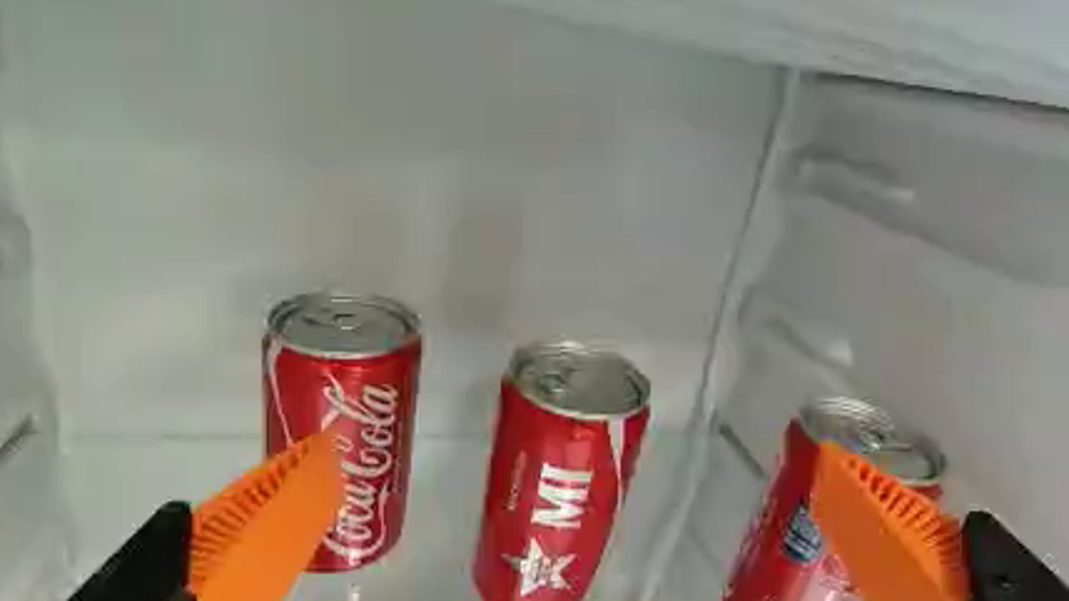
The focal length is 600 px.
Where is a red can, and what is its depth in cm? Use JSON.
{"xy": [342, 355], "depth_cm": 20.5}
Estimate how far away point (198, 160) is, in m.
0.27
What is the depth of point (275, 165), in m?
0.28
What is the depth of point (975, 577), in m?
0.11
